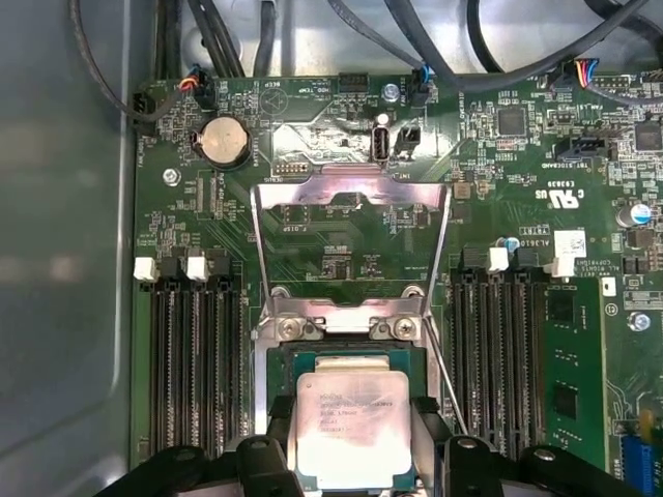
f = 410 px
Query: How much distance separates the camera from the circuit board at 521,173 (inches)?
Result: 6.8 inches
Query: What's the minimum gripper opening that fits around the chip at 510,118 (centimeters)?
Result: 1.2 centimeters
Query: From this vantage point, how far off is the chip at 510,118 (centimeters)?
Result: 17.5 centimeters
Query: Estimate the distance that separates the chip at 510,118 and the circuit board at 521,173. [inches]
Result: 1.0 inches
